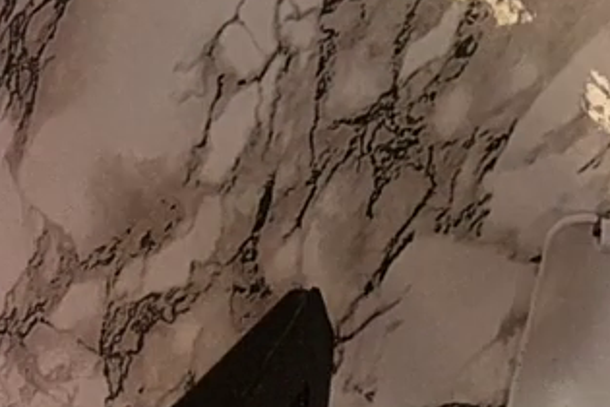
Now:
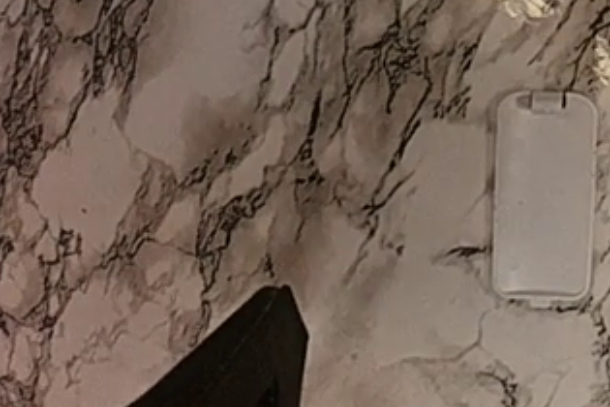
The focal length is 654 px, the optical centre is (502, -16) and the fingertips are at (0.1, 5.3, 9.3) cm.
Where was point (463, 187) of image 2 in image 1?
[468, 327]
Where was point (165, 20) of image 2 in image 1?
[76, 40]
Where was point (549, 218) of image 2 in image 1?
[591, 382]
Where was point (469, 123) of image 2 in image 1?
[485, 244]
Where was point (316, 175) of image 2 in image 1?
[261, 285]
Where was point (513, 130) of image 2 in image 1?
[564, 267]
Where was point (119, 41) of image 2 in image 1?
[18, 60]
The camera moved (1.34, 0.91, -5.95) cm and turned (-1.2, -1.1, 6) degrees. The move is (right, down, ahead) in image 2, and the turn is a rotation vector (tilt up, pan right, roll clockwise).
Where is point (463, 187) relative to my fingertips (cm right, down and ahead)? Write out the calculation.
In image 1: (468, 327)
Lens distortion: too large to triangulate
Depth by eye ≈ 18.0 cm
Right of the camera ≈ -1.1 cm
Down from the camera ≈ 5.8 cm
Offset = (right, down, depth) - fingertips = (-1.1, 5.8, 18.0) - (0.1, 5.3, 9.3) = (-1.2, 0.5, 8.7) cm
Between the fingers? no
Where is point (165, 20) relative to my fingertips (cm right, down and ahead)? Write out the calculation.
In image 1: (76, 40)
Lens distortion: too large to triangulate
Depth by eye ≈ 19.3 cm
Right of the camera ≈ -10.9 cm
Down from the camera ≈ 1.2 cm
Offset = (right, down, depth) - fingertips = (-10.9, 1.2, 19.3) - (0.1, 5.3, 9.3) = (-11.0, -4.1, 10.0) cm
Between the fingers? no
